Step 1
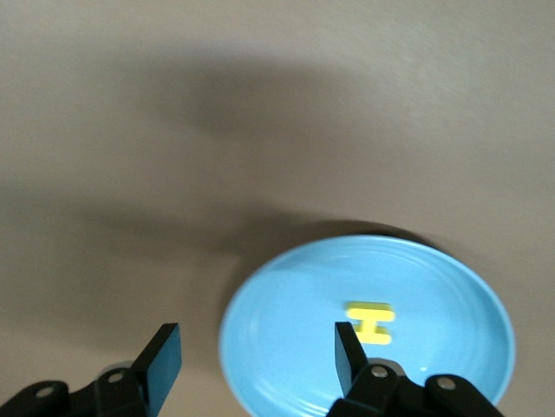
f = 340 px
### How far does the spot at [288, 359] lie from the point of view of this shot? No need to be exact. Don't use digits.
Twenty-six centimetres.

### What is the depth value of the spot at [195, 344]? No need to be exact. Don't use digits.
Twenty-seven centimetres.

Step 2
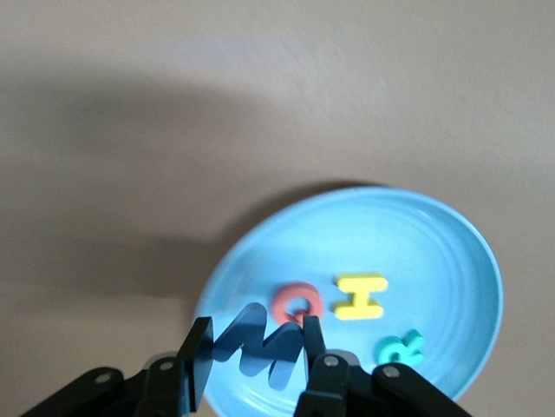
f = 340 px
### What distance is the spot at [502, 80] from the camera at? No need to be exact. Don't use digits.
Nineteen centimetres.

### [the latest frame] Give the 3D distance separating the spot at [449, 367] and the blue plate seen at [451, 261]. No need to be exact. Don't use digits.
Eight centimetres.

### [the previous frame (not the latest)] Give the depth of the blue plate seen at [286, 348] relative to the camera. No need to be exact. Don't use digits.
Twenty-six centimetres.

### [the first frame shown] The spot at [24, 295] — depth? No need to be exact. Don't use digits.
Twenty-seven centimetres.

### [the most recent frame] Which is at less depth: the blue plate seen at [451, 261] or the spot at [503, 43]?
The spot at [503, 43].

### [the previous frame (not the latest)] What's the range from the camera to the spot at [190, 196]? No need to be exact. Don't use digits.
Twenty-three centimetres.

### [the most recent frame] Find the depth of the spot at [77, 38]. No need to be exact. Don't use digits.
Sixteen centimetres.

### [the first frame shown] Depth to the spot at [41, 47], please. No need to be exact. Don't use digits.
Twenty centimetres.

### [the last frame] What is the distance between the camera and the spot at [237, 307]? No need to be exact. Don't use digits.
Twenty-one centimetres.

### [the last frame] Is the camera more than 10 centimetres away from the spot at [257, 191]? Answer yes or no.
Yes.

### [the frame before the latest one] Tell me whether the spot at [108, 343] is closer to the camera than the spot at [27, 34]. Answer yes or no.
No.

